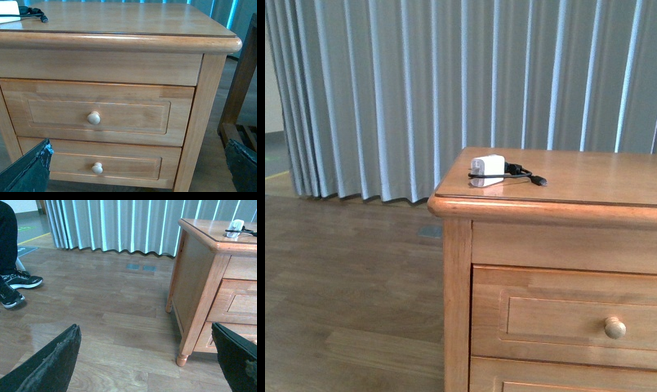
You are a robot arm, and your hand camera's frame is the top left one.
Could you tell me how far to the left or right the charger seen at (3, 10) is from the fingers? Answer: Left 21.5 cm.
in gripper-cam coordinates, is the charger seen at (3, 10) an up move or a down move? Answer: Up.
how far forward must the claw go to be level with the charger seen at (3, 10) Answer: 33.3 cm.
